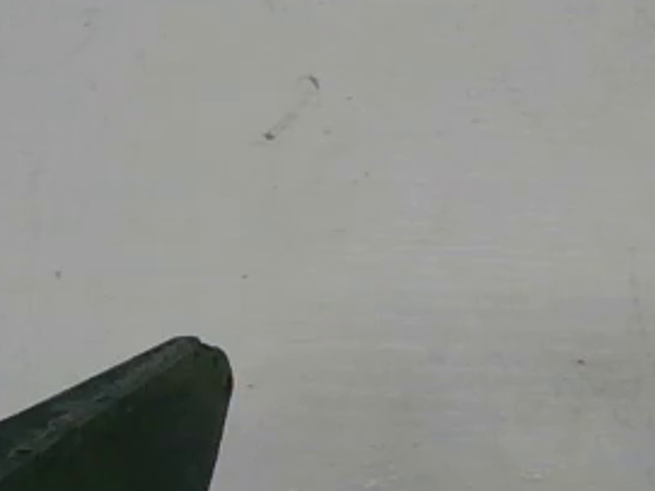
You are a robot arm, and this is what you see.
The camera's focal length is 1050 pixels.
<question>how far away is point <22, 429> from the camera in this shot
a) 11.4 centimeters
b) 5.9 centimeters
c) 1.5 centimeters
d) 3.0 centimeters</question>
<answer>a</answer>
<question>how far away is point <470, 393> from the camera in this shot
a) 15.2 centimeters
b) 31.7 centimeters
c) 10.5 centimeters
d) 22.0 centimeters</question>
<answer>d</answer>
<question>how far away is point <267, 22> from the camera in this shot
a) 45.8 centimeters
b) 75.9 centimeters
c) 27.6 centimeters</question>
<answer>c</answer>
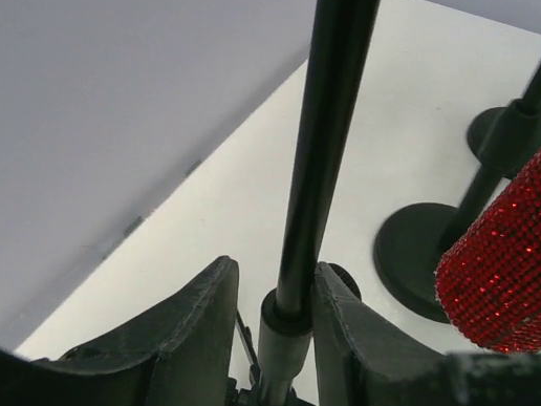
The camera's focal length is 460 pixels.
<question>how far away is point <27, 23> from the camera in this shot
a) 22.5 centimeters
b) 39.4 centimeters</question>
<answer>a</answer>
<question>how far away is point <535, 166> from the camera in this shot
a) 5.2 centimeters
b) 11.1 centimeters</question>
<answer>b</answer>
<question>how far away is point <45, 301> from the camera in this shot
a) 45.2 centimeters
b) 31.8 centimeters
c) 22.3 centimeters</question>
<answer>b</answer>
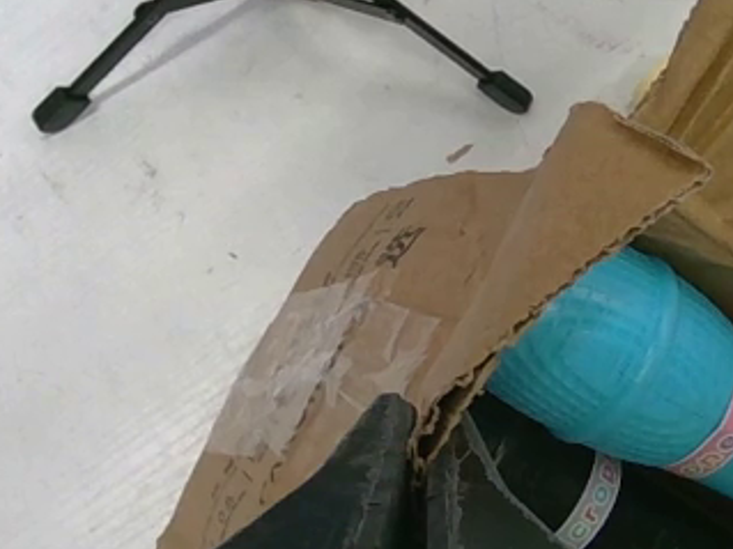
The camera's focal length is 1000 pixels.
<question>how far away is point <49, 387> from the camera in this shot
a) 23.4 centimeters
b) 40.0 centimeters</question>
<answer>b</answer>
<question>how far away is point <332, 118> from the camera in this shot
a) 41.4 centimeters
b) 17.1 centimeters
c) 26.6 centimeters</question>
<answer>a</answer>
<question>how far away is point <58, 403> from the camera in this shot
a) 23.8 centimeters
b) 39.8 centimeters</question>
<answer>b</answer>
